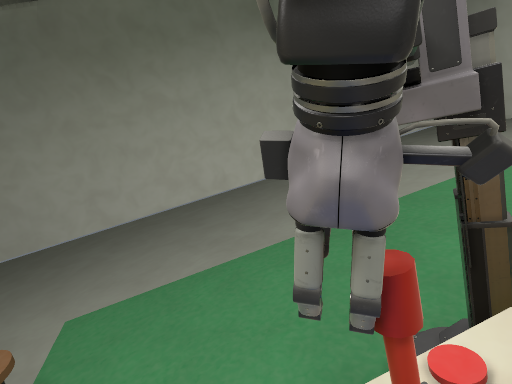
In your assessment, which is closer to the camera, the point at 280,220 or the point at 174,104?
the point at 280,220

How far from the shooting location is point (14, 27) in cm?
464.5

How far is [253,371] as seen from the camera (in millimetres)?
1559

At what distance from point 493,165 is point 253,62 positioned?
19.835 ft

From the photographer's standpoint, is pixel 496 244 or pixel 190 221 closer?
pixel 496 244

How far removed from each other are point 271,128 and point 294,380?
198.22 inches

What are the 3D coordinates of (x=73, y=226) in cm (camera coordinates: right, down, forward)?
(-305.6, 57.8, 528.3)

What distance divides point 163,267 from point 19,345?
3.994ft

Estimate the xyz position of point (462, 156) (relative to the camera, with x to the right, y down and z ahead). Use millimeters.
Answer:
(115, -20, 176)

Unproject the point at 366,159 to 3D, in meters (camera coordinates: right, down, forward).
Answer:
(0.058, -0.017, 0.164)

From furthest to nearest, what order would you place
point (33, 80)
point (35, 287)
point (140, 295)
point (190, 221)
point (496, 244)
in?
point (33, 80)
point (190, 221)
point (35, 287)
point (140, 295)
point (496, 244)

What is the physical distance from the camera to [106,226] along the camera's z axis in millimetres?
5435

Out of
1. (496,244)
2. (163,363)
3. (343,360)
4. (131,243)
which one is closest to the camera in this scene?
(496,244)

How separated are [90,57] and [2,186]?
2433 mm

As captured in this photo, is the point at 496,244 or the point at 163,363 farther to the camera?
the point at 163,363

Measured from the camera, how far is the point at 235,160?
5921 millimetres

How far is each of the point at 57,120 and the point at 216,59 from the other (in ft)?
9.113

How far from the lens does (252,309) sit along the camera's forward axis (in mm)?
2062

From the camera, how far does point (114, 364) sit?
1878 mm

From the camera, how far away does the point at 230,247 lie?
3194 millimetres

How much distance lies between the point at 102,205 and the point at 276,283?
414.9 centimetres

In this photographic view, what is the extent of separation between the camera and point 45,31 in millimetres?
4762

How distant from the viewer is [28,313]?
2.889m
